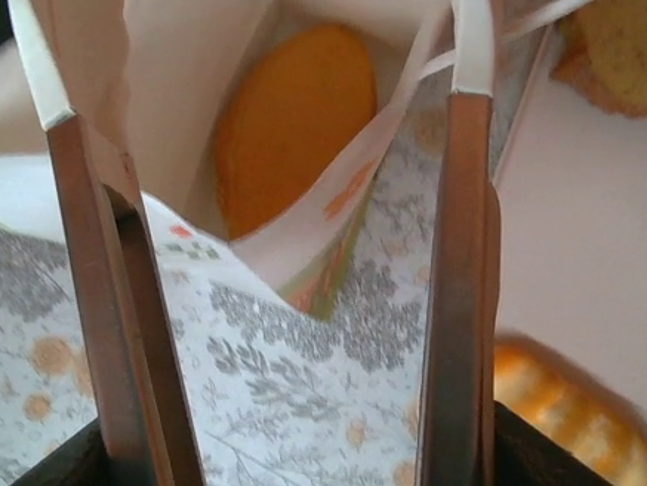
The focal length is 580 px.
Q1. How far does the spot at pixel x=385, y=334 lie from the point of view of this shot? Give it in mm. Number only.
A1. 404

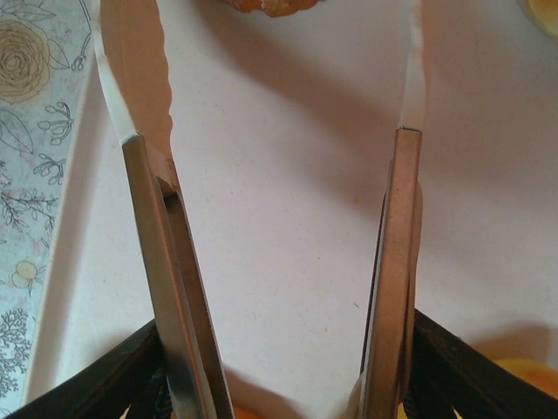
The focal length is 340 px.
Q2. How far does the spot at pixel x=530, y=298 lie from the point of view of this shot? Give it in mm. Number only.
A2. 172

